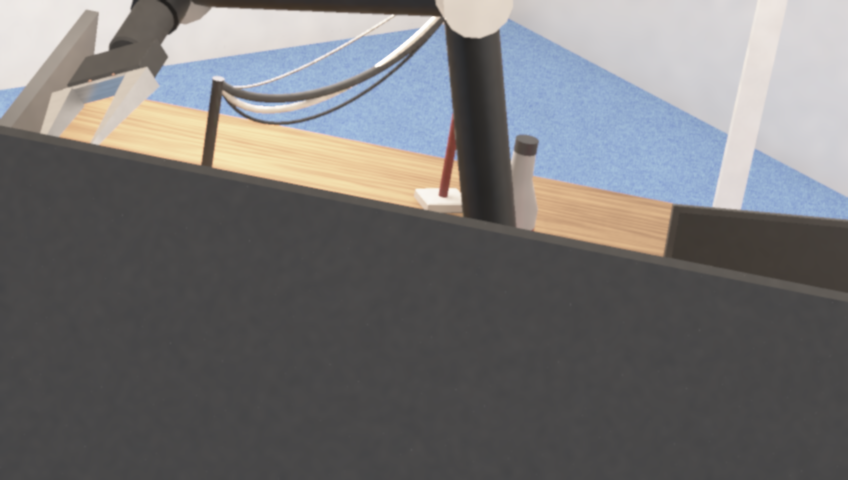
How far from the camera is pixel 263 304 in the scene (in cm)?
259.2

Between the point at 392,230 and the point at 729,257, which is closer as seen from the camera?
the point at 392,230

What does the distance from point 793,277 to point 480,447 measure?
0.903 m

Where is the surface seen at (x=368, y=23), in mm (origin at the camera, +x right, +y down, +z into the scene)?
(-127, -495, 6200)

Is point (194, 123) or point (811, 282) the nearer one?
point (811, 282)

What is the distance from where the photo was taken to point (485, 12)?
2.927 meters

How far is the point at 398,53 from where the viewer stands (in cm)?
364.3

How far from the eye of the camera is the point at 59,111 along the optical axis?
3001mm

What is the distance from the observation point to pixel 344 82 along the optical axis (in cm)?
363.4

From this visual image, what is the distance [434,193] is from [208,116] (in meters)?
0.368

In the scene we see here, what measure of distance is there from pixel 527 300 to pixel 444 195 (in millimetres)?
1218

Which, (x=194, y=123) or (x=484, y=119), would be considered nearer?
(x=484, y=119)

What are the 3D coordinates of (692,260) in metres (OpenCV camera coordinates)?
(0.335, 0.026, 3.383)

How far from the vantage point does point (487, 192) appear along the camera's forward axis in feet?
9.971

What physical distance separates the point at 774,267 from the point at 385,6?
699 millimetres

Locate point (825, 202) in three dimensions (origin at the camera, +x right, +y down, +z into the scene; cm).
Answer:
(84.8, -7.9, 572.6)

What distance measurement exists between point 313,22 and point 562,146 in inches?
27.02

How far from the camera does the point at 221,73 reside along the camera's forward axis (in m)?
5.854

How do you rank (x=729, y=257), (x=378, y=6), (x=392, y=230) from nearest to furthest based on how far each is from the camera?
(x=392, y=230), (x=378, y=6), (x=729, y=257)

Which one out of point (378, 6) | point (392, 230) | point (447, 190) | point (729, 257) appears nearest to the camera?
point (392, 230)

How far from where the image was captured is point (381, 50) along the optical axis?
6140mm

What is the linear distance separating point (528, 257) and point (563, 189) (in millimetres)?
1371

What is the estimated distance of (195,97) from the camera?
5705mm
